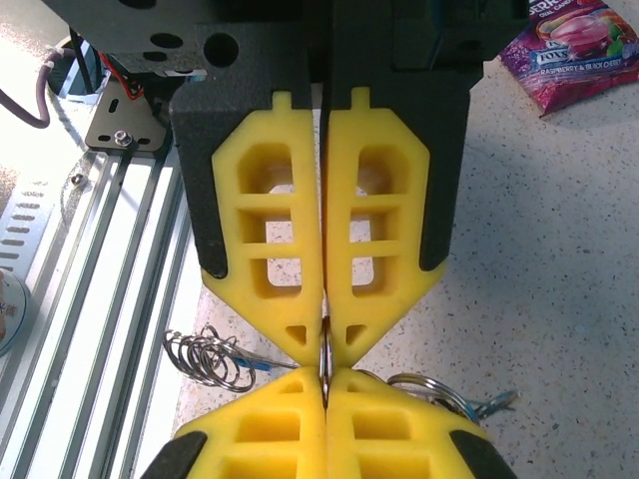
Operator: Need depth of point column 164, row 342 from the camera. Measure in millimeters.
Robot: About 277 millimeters from the camera.
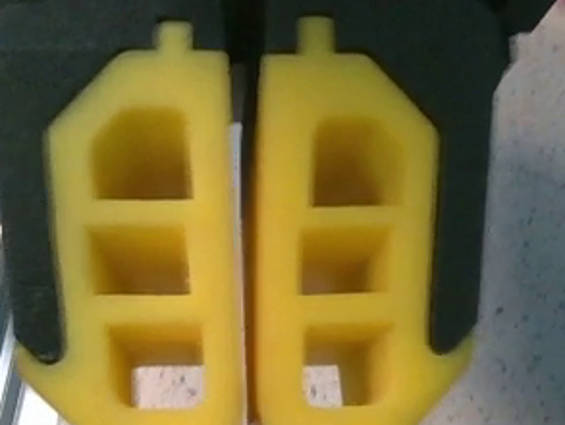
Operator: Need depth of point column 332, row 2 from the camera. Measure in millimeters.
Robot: About 88 millimeters from the camera.
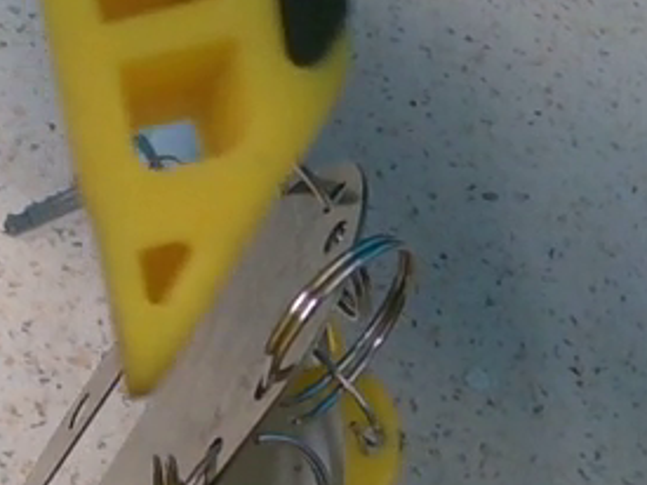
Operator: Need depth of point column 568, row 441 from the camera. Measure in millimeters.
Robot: About 288 millimeters from the camera.
